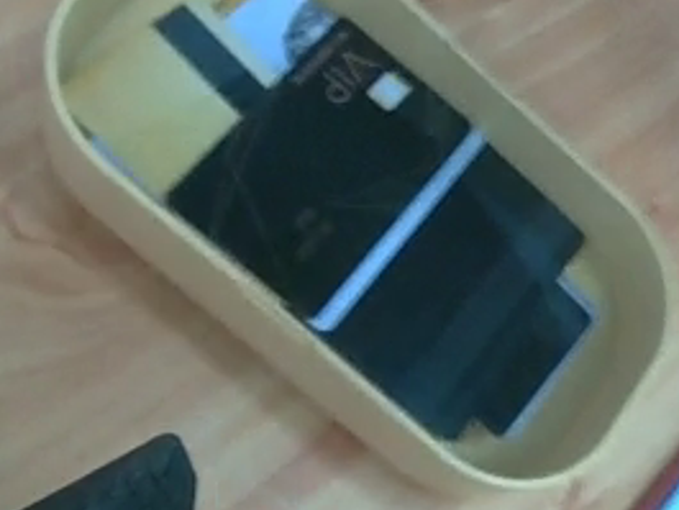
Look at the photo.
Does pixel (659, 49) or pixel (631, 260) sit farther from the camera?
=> pixel (659, 49)
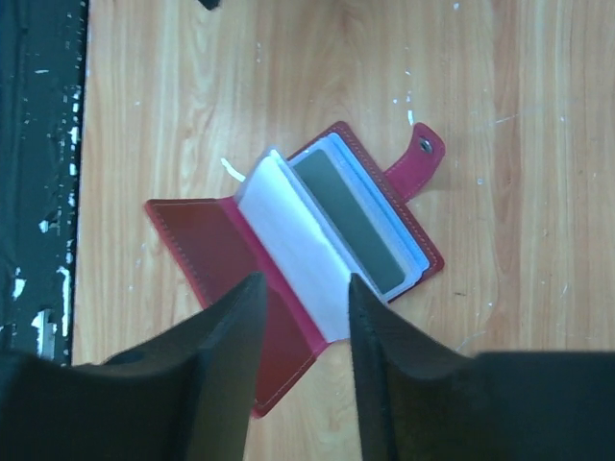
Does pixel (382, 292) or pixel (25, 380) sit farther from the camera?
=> pixel (382, 292)
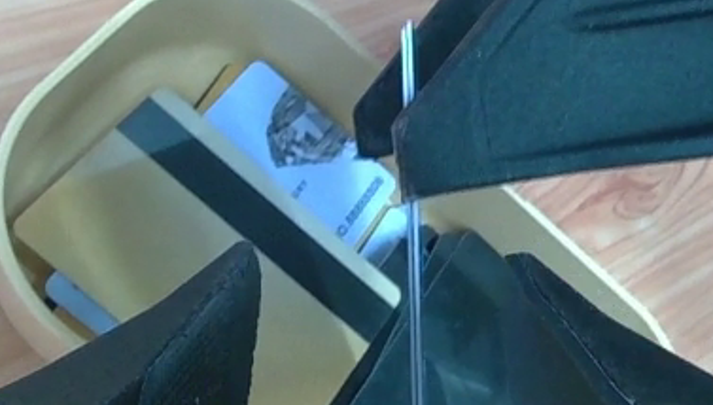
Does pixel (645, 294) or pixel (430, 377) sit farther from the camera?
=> pixel (645, 294)
